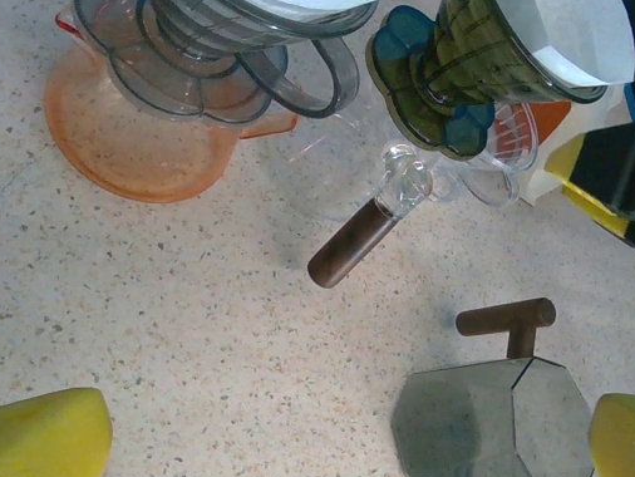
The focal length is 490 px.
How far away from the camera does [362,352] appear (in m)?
0.336

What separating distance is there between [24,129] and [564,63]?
0.869 feet

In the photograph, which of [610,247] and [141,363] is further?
[610,247]

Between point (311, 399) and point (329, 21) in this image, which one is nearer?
point (329, 21)

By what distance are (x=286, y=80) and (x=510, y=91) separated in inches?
4.20

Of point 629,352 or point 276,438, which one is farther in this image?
point 629,352

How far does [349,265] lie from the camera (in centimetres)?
28.5

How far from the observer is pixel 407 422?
328 mm

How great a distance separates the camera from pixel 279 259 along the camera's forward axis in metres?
0.323

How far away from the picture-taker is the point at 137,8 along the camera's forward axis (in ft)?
0.701

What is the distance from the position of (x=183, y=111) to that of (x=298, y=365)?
170mm

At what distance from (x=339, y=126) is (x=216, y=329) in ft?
0.635

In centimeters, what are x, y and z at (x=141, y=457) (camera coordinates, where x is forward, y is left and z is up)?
(24.3, 8.7, -10.8)

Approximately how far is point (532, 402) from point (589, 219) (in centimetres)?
40.2

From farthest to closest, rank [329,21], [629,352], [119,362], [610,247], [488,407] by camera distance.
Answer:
1. [610,247]
2. [629,352]
3. [488,407]
4. [119,362]
5. [329,21]

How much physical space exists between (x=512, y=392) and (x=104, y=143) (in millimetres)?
268

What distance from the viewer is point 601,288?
55.0cm

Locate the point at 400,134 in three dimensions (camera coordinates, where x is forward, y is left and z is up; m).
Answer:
(0.288, -0.050, 0.061)

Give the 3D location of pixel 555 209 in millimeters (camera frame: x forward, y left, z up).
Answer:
(545, -272, 34)

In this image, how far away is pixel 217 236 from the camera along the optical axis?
303mm

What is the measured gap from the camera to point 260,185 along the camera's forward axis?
1.093ft

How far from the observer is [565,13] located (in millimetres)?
221

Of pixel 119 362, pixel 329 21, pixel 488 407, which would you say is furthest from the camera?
pixel 488 407
